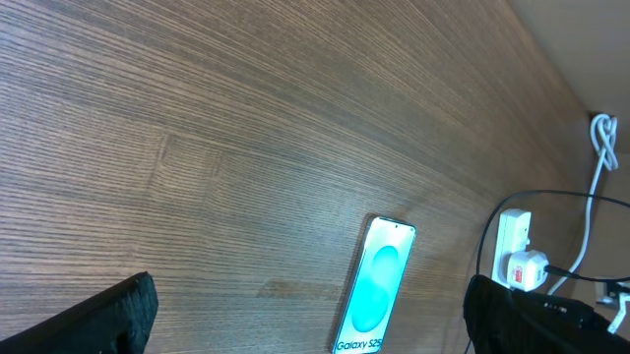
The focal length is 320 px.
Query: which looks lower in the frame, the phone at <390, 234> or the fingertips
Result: The fingertips
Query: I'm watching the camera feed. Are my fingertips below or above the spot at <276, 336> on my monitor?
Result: Above
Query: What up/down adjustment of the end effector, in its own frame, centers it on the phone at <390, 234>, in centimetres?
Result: Down 12.1 centimetres
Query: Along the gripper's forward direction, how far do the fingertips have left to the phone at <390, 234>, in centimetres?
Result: About 19.5 centimetres
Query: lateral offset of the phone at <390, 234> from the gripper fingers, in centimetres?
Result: Right 7.6 centimetres
